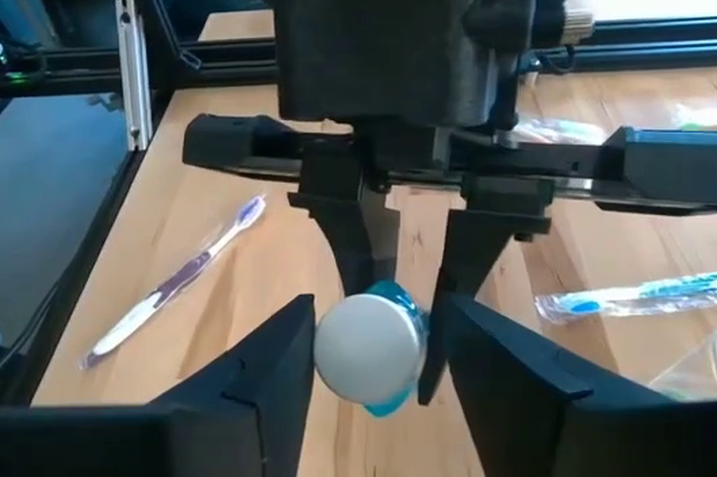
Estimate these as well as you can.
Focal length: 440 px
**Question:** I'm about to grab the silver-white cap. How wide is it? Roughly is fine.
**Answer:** 2cm

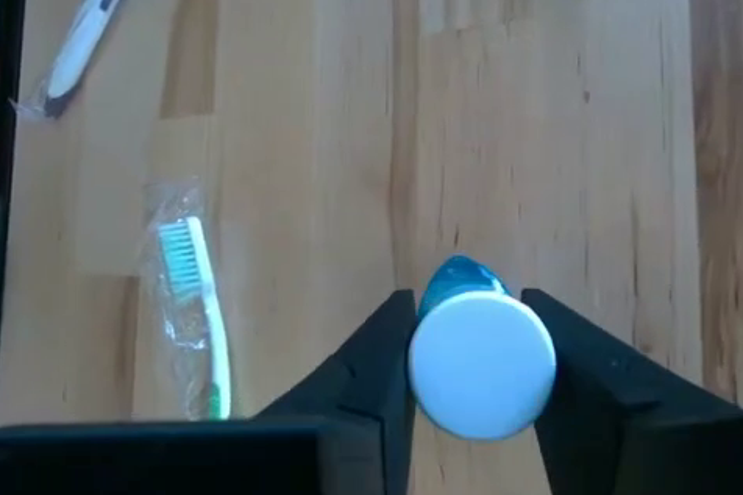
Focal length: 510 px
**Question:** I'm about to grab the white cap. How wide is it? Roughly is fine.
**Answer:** 2cm

